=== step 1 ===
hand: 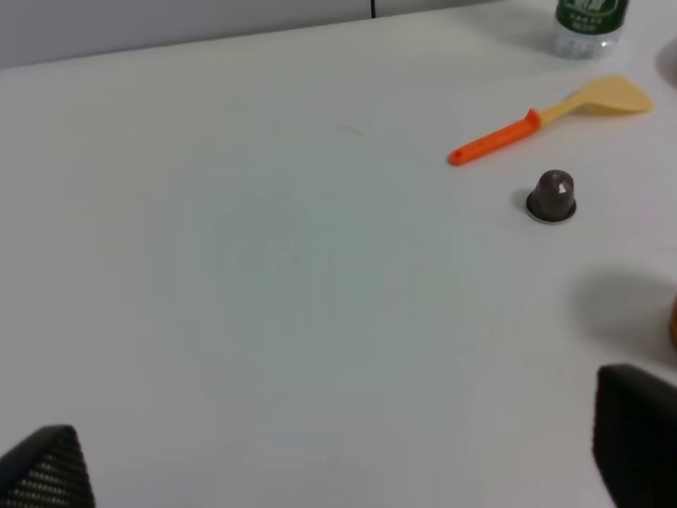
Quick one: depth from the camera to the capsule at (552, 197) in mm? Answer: ~468 mm
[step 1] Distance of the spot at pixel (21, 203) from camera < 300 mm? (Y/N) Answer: N
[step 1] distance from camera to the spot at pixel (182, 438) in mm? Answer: ~394 mm
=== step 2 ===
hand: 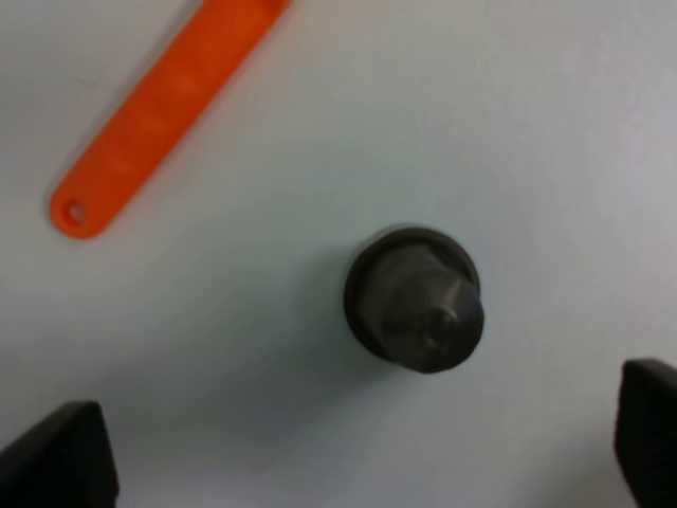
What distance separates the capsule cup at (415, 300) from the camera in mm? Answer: ~124 mm
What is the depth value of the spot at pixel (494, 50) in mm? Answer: ~147 mm
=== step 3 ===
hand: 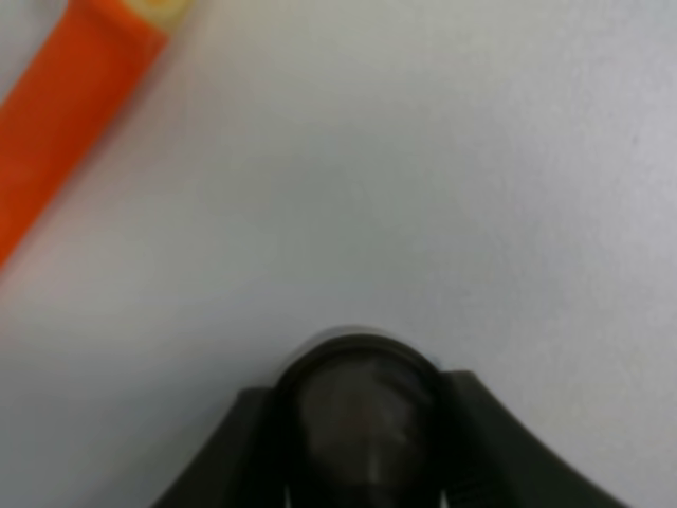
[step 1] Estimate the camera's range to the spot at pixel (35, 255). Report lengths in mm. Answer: ~500 mm
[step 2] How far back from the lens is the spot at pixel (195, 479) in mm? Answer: ~156 mm
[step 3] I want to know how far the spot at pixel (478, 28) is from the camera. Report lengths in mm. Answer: ~119 mm
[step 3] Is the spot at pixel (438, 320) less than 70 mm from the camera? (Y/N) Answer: N
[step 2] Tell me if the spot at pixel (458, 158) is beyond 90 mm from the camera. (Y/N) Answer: Y
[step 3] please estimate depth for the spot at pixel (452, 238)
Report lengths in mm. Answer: ~123 mm
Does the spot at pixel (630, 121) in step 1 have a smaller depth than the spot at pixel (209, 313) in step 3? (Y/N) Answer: N
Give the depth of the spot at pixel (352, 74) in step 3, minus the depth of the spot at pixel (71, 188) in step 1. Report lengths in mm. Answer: -429 mm
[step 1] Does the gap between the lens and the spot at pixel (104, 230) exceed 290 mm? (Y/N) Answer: Y
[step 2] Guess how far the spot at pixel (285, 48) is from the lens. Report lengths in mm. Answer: ~144 mm
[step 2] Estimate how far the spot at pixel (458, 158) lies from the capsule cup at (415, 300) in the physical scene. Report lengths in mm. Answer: ~42 mm
